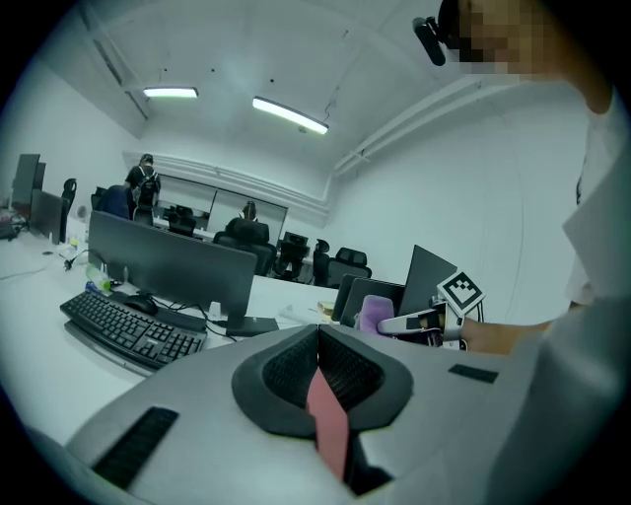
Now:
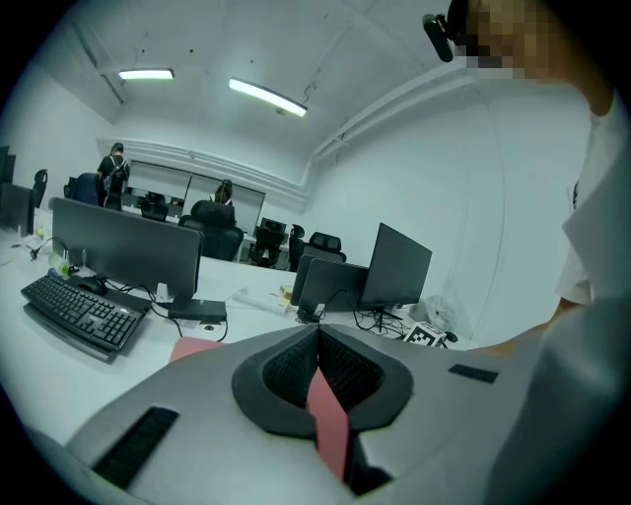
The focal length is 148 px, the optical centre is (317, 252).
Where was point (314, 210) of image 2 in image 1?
[334, 224]
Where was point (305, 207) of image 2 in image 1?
[326, 221]
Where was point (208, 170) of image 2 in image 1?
[233, 185]
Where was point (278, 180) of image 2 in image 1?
[300, 196]
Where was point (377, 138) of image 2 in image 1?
[396, 153]
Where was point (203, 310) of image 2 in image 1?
[257, 327]
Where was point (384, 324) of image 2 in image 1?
hidden
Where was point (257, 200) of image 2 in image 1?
[280, 214]
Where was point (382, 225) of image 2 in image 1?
[416, 247]
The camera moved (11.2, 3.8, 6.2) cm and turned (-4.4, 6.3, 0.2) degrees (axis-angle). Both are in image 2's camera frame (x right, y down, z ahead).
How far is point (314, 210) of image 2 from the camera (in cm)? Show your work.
Match in image 1: (334, 224)
Lens distortion: small
Without the rotation = (334, 224) rotated by (4.4, -6.3, -0.2) degrees = (318, 212)
Shift in x = 318 - 314 = 4 px, too small to triangulate
Depth by eye ≈ 317.3 cm
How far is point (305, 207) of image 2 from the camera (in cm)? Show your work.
Match in image 1: (326, 221)
Lens distortion: small
Without the rotation = (326, 221) rotated by (4.4, -6.3, -0.2) degrees = (310, 209)
Shift in x = 310 - 305 = 5 px, too small to triangulate
Depth by eye ≈ 362.2 cm
